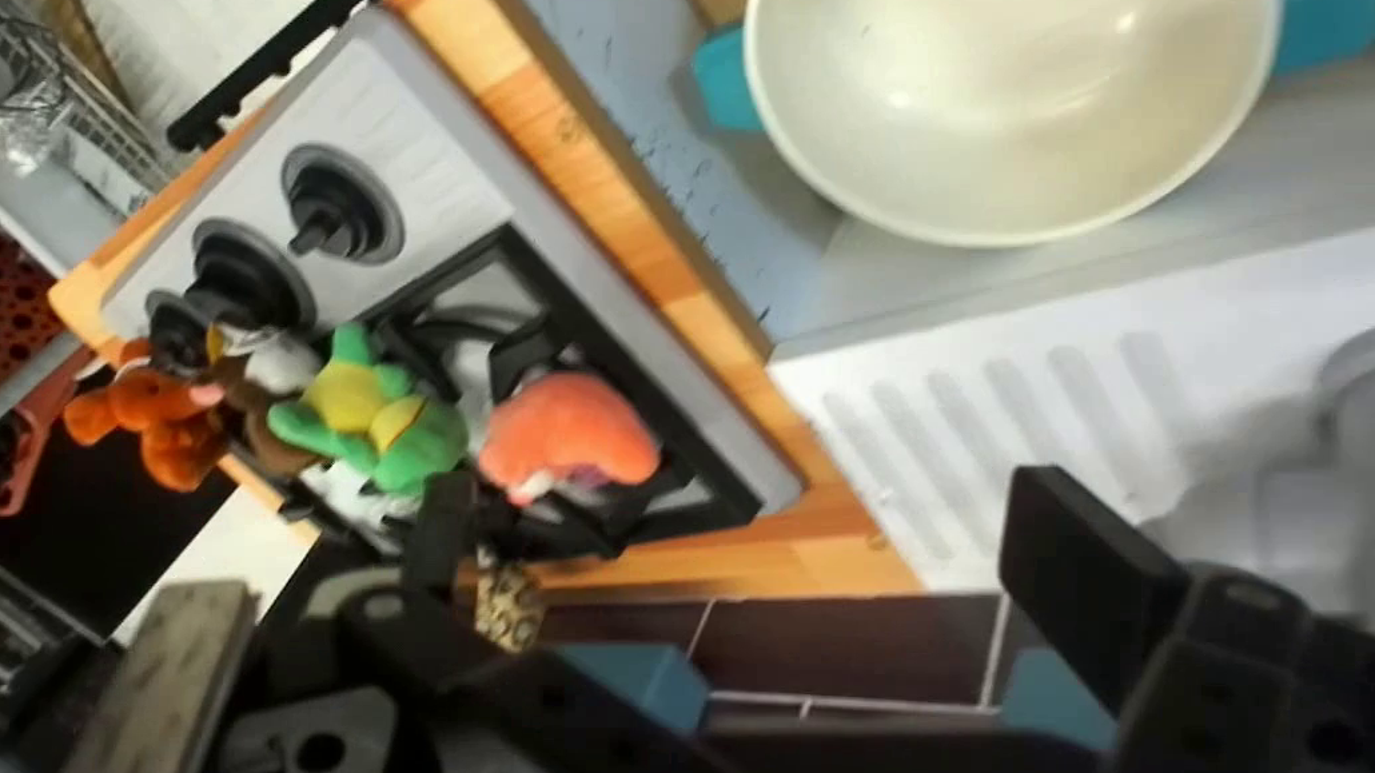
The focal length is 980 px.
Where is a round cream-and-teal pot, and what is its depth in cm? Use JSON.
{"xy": [1013, 78], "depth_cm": 30.5}
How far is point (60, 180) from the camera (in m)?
1.243
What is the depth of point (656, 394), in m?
0.332
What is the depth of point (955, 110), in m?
0.320
